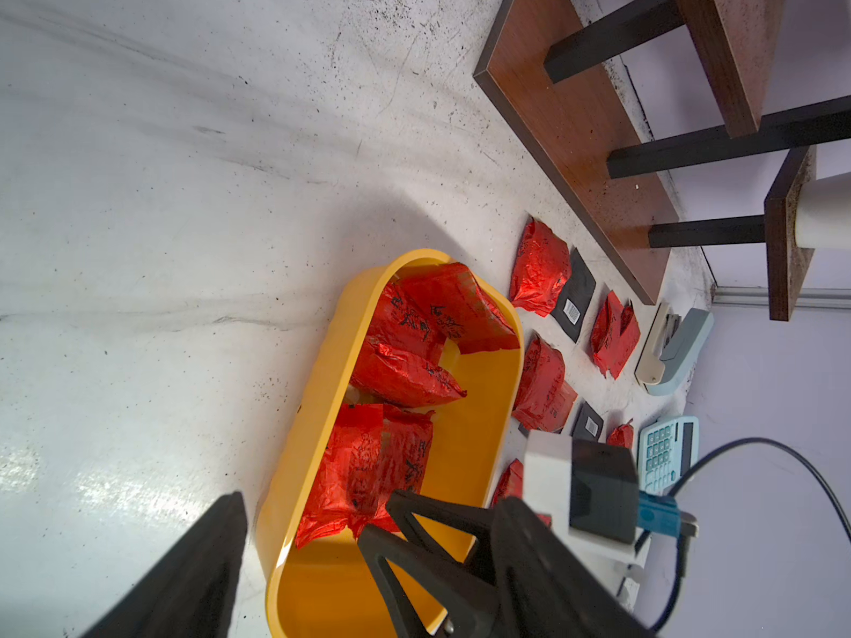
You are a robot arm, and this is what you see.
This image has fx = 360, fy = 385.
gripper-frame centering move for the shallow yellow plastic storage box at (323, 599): left: 3.5 cm, down: 19.3 cm
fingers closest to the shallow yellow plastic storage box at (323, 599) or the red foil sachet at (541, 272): shallow yellow plastic storage box
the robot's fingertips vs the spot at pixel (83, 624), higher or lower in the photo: higher
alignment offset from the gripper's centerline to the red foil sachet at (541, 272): right: 17.5 cm, down: 4.8 cm
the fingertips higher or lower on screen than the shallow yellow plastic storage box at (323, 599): higher
